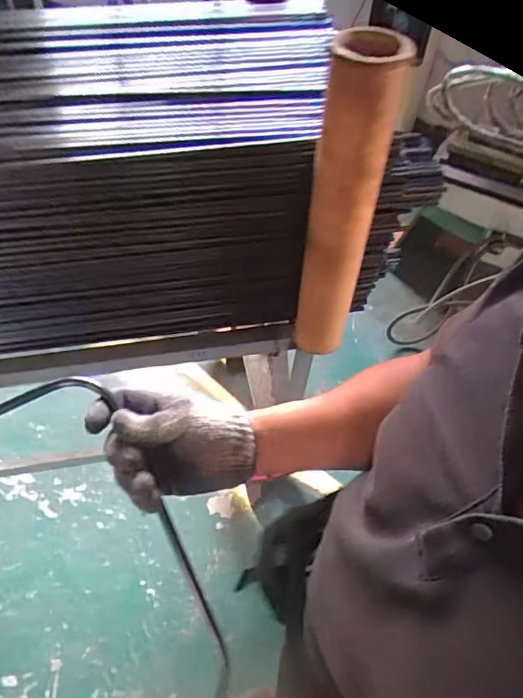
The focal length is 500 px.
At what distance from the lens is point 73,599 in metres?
1.37

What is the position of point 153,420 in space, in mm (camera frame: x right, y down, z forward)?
(-99, 65, 460)

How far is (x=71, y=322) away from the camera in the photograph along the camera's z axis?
0.88 m

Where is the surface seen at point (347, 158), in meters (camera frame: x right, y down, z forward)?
(0.111, -0.245, 0.648)

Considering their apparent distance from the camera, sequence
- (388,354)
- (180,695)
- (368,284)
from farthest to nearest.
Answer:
(388,354) > (180,695) > (368,284)

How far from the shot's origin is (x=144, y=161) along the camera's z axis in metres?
0.66

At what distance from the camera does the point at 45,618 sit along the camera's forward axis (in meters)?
1.34

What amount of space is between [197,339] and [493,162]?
1.42 m

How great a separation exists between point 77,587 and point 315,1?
1.54 metres

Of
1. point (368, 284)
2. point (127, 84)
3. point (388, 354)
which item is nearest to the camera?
point (127, 84)

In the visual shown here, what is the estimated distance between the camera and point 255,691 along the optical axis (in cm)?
126.2

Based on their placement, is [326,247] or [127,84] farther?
[127,84]

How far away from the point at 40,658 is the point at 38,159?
4.102 ft

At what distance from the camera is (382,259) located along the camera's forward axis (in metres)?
0.94

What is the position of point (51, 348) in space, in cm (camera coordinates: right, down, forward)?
(-38.2, -0.1, 91.6)

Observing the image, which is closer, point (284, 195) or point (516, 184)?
point (284, 195)

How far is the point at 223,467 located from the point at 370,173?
0.42 meters

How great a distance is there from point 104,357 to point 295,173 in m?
0.51

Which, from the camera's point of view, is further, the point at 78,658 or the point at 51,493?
the point at 51,493

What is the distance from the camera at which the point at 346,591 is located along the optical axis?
361 millimetres

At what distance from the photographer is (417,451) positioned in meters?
0.33

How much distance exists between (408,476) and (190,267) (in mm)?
585

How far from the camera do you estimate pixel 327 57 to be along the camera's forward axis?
0.90m
